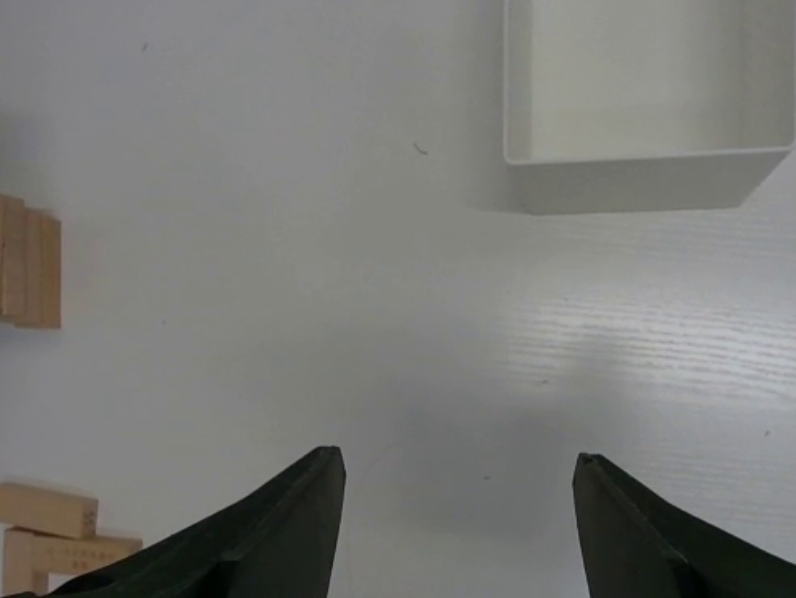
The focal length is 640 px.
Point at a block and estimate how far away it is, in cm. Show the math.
Pixel: (51, 512)
Edges: (39, 532), (47, 490)
Size in the image = √((47 − 39)² + (532 − 490)²) = 43 px
Physical size ≈ 2.9 cm
Distance from the camera = focal length × physical size ÷ size in the image = 640 × 2.9 ÷ 43 = 43.2 cm
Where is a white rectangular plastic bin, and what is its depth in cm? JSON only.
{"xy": [650, 86], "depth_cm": 35.6}
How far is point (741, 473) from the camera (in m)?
0.354
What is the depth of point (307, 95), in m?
0.396
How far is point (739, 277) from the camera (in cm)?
35.0
